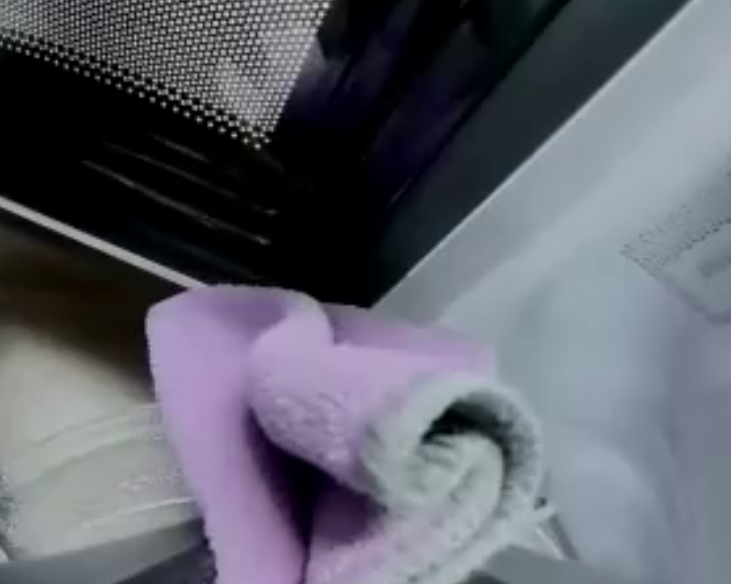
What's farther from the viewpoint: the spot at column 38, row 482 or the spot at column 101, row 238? spot at column 101, row 238
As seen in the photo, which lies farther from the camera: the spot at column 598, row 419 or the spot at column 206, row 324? spot at column 598, row 419
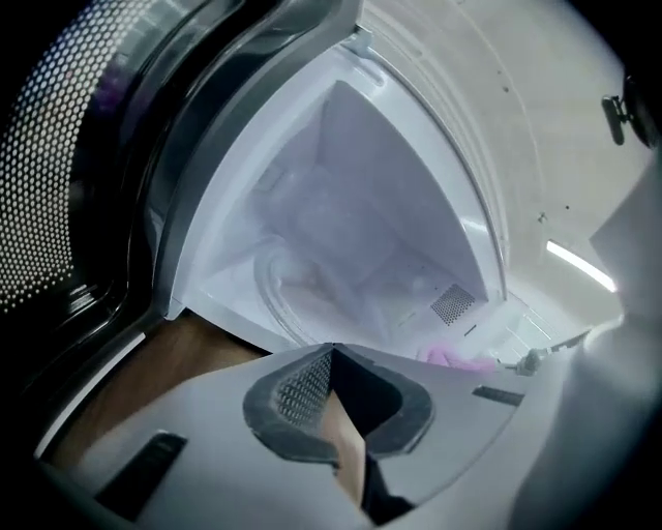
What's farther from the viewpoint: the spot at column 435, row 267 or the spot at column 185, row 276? spot at column 435, row 267
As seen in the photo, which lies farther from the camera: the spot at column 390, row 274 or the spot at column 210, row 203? spot at column 390, row 274
